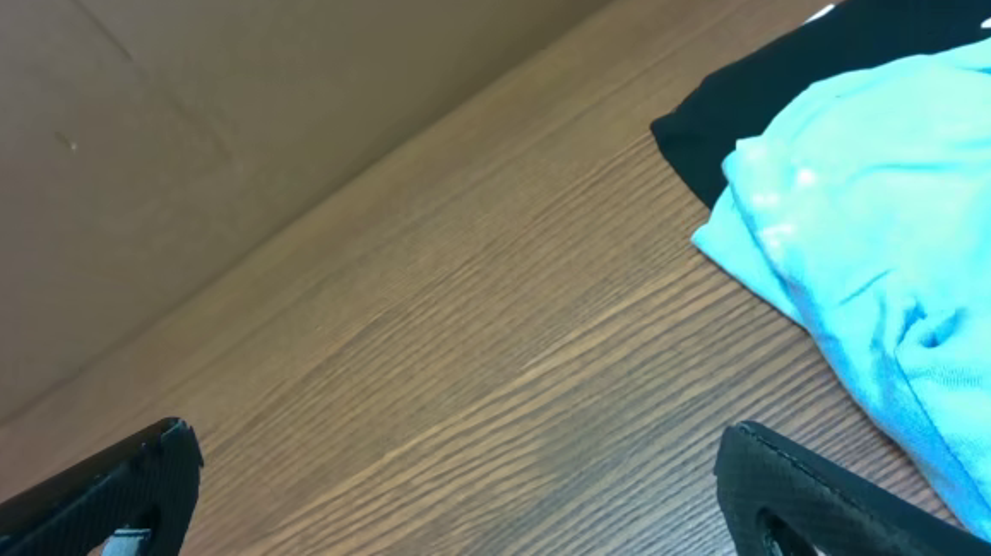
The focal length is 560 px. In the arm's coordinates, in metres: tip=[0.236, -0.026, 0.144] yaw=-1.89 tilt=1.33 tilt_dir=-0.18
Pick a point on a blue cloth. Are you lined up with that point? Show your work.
Blue cloth: pixel (856, 228)
Going straight down, the gripper lands: below the picture
Gap right in the picture ≈ 0.118 m
Gap up in the picture ≈ 0.135 m
Picture right, in the arm's axes = (cos(yaw), sin(yaw)) = (cos(-1.89), sin(-1.89)) = (-0.314, -0.949)
Picture up, in the arm's axes = (-sin(yaw), cos(yaw)) = (0.949, -0.314)
Move = gap right * picture right + gap up * picture up = 0.118 * (-0.314, -0.949) + 0.135 * (0.949, -0.314) = (0.091, -0.154) m
Target = tip + move = (0.236, -0.026) + (0.091, -0.154) = (0.327, -0.180) m
Length of the move = sqrt(0.091^2 + (-0.154)^2) = 0.179 m
Lined up (within 0.02 m)? 0.179 >= 0.02, so no
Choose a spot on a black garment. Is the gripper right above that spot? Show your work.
Black garment: pixel (919, 7)
Going straight down, the gripper lands: below the picture
Gap right in the picture ≈ 0.237 m
Gap up in the picture ≈ 0.307 m
Picture right, in the arm's axes = (cos(yaw), sin(yaw)) = (cos(-1.89), sin(-1.89)) = (-0.314, -0.949)
Picture up, in the arm's axes = (-sin(yaw), cos(yaw)) = (0.949, -0.314)
Move = gap right * picture right + gap up * picture up = 0.237 * (-0.314, -0.949) + 0.307 * (0.949, -0.314) = (0.217, -0.321) m
Target = tip + move = (0.236, -0.026) + (0.217, -0.321) = (0.453, -0.347) m
Length of the move = sqrt(0.217^2 + (-0.321)^2) = 0.387 m
Lined up (within 0.02 m)? 0.387 >= 0.02, so no
